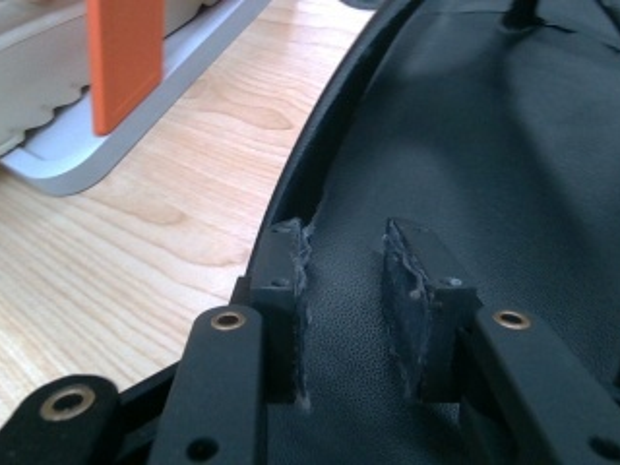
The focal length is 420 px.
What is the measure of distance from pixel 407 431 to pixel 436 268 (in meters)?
0.041

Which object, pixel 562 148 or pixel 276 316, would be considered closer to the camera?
pixel 276 316

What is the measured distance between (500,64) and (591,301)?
108 mm

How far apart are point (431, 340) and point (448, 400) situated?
0.043 ft

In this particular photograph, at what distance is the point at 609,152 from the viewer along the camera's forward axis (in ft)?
0.426

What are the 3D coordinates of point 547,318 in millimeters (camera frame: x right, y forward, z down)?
(58, 102, 21)

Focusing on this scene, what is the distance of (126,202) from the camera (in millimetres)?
174

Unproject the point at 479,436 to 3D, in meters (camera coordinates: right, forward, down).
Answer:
(0.026, 0.063, 0.031)

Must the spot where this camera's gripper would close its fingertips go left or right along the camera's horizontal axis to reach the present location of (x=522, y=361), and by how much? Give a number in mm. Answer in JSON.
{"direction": "right", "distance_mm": 21}

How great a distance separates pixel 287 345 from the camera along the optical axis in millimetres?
77

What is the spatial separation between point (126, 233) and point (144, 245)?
0.010 m

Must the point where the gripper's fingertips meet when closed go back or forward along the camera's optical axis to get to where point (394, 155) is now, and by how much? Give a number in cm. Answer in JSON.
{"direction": "forward", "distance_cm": 4.4}

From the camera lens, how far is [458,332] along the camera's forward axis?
0.074 m

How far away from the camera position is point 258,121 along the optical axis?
0.184 m

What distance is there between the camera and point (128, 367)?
0.451 feet

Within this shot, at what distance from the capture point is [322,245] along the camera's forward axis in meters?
0.137

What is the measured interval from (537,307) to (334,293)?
0.053 meters

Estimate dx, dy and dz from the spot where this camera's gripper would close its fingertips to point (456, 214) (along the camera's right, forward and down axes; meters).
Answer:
(0.038, 0.022, -0.012)

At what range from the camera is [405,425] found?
0.310ft

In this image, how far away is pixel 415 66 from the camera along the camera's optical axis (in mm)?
174

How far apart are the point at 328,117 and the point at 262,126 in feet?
0.225

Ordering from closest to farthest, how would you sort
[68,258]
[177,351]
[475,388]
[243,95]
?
1. [475,388]
2. [177,351]
3. [68,258]
4. [243,95]

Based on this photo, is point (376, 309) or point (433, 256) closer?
point (433, 256)

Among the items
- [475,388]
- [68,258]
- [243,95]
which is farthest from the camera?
[243,95]

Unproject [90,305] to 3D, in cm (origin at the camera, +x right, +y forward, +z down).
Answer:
(-8.0, 15.2, 2.6)

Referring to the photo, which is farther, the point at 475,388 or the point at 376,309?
the point at 376,309

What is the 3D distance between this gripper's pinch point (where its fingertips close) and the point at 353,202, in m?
0.038
